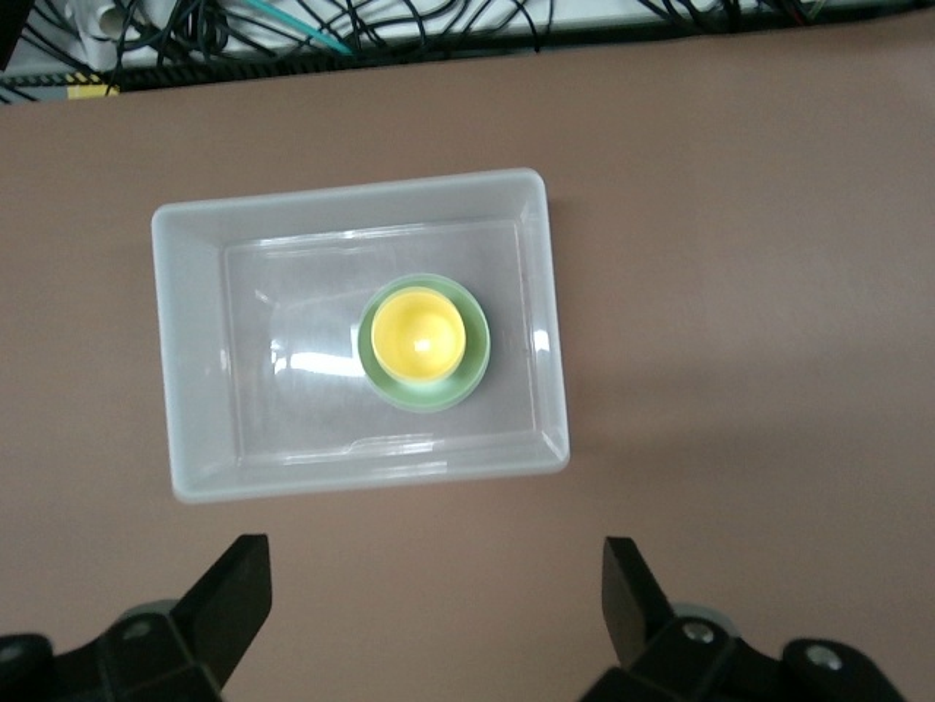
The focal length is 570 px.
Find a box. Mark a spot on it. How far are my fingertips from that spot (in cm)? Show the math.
Where the fingertips would meet: at (436, 571), depth ≈ 16.4 cm
Box: at (265, 380), depth ≈ 55.4 cm
Forward = object depth - fingertip depth = 55.4 - 16.4 = 39.0 cm
Right of the fingertips ≈ -19.3 cm
Down from the fingertips ≈ -3.9 cm
Distance = sqrt(forward^2 + right^2 + down^2) = sqrt(39.0^2 + (-19.3)^2 + (-3.9)^2) = 43.7 cm
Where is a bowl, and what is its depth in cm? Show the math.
Position in the image: (475, 373)
Edge pixels: (422, 275), (422, 411)
Size in pixels = 411 - 275 = 136 px
Real size ≈ 13.0 cm
Distance from the camera = focal length * real size / size in pixels = 570 * 13.0 / 136 = 54.5 cm
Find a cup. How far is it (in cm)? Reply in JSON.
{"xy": [420, 331], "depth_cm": 51.6}
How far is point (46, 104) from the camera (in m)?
0.563
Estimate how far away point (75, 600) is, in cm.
54.7
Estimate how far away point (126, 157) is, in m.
0.561
